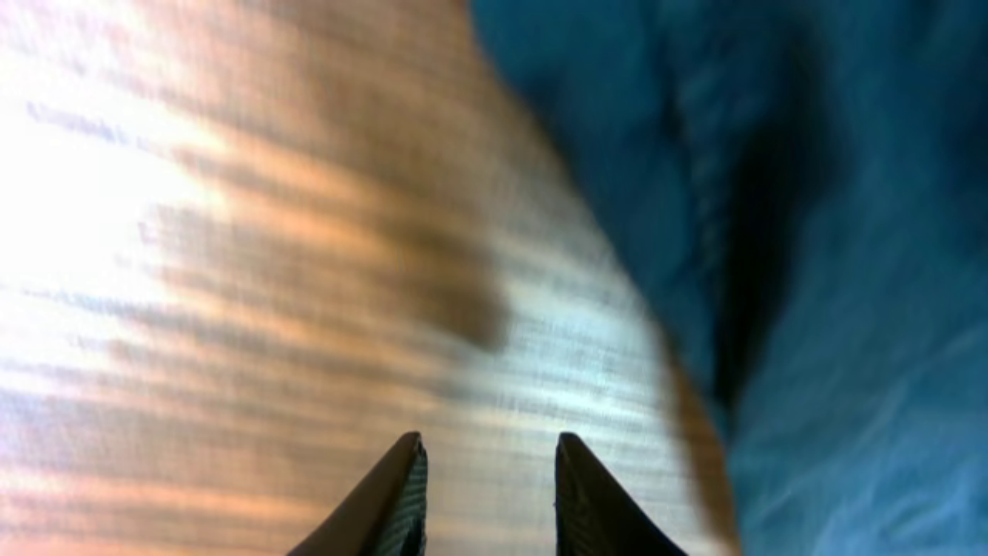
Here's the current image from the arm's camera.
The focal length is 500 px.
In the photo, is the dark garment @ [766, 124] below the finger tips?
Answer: No.
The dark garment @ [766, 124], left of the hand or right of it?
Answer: My answer: right.
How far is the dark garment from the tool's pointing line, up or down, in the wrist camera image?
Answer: Moving 58 mm up aligns it.
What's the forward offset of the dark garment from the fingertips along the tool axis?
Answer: About 22 mm along the axis.
